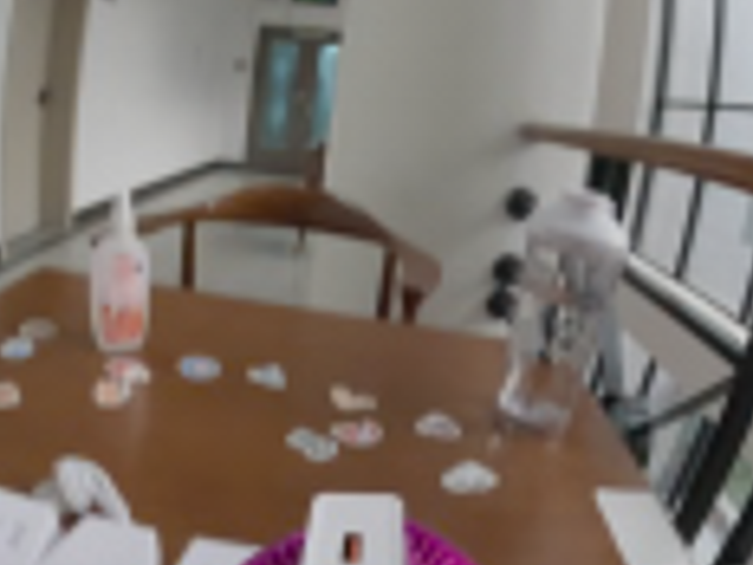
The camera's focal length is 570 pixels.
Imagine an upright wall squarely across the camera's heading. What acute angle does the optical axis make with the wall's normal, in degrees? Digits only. 16
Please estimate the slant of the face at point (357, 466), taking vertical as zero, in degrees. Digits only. 90
